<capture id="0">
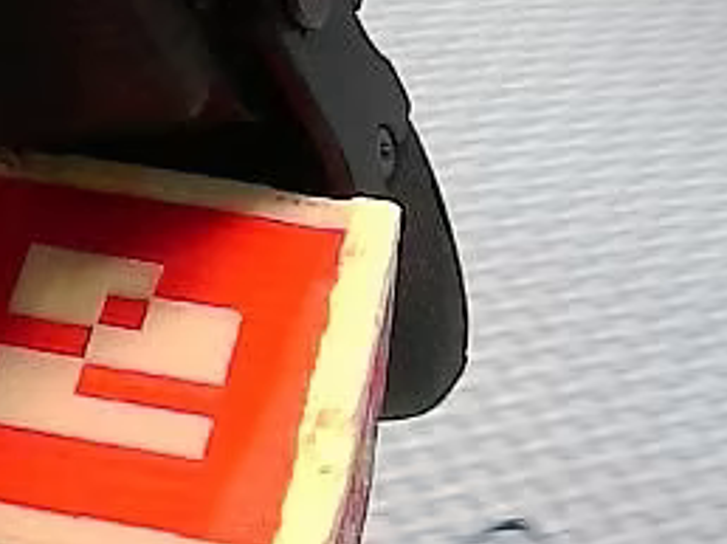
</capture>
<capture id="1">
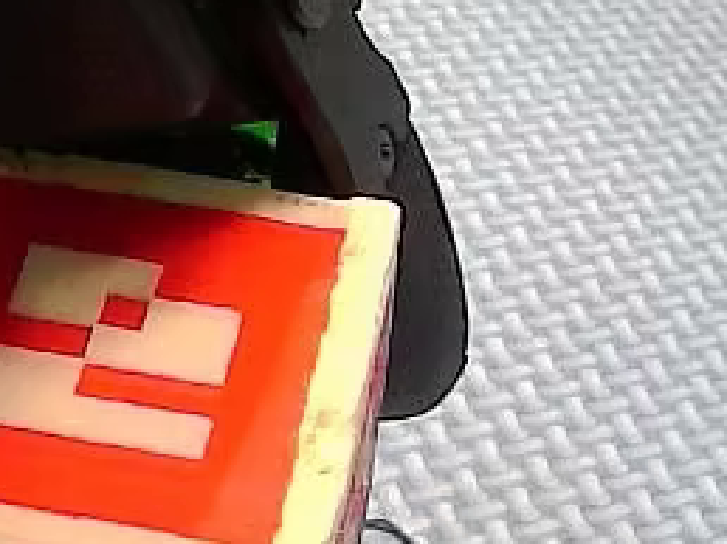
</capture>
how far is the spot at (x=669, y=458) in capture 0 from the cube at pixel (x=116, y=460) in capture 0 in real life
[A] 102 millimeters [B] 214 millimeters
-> [A] 102 millimeters
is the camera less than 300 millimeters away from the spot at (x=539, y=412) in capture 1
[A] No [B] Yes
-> [B] Yes
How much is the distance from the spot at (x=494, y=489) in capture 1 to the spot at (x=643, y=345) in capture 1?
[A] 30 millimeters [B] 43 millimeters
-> [A] 30 millimeters
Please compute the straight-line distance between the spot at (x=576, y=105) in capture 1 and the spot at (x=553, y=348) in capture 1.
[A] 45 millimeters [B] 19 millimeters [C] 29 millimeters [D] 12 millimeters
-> [A] 45 millimeters
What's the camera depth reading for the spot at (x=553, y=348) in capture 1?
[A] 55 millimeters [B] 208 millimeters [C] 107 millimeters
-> [B] 208 millimeters
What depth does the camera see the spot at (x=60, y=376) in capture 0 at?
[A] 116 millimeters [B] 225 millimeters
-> [A] 116 millimeters
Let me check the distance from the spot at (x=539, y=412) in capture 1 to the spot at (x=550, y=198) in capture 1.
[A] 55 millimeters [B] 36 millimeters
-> [B] 36 millimeters
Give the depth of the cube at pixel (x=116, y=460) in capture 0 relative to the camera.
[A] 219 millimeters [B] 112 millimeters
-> [B] 112 millimeters
